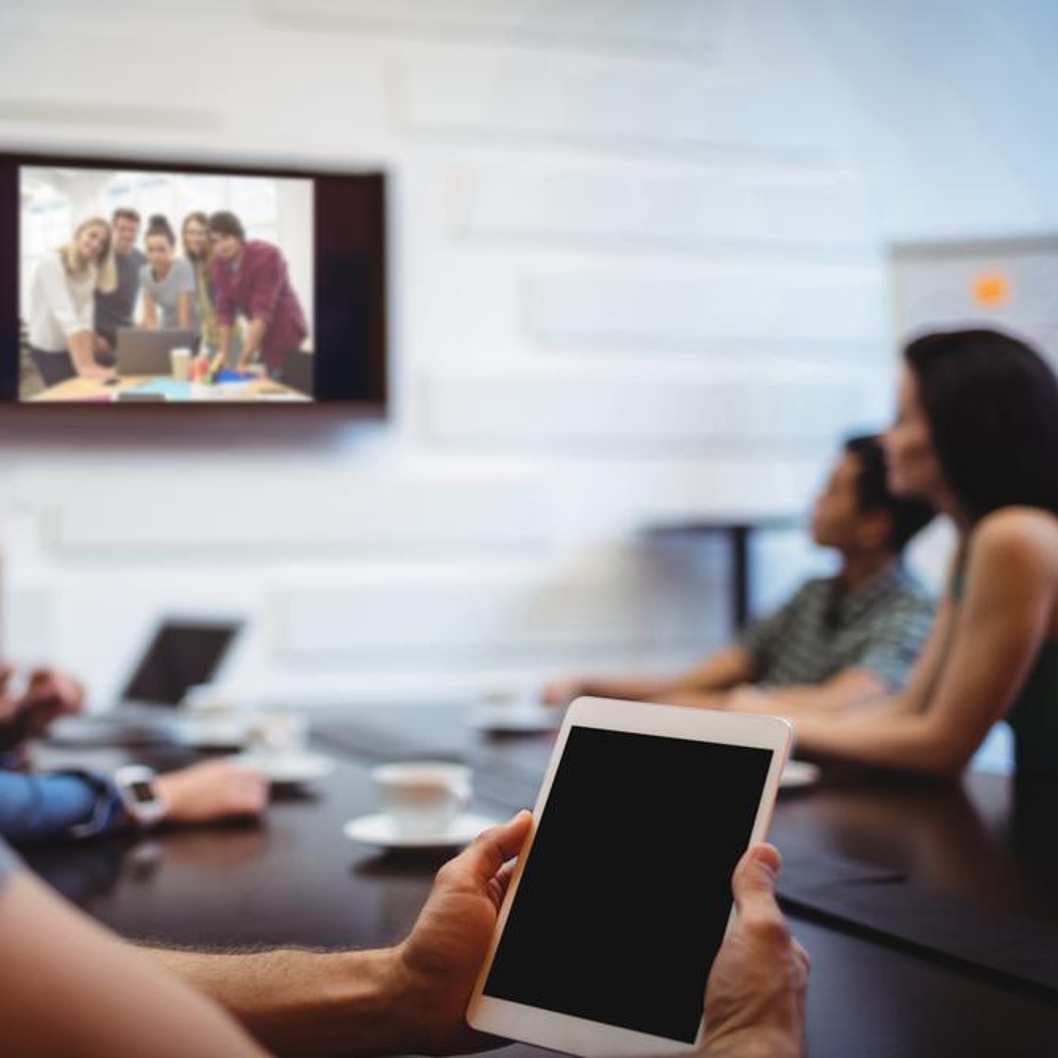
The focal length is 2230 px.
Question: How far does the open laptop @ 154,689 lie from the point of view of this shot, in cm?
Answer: Its depth is about 344.6 cm.

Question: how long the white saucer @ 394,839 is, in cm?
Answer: Somewhere around 15.5 cm.

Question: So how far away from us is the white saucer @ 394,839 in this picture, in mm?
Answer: Close to 2219 mm.

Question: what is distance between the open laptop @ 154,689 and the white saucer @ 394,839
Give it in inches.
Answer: approx 50.1 in

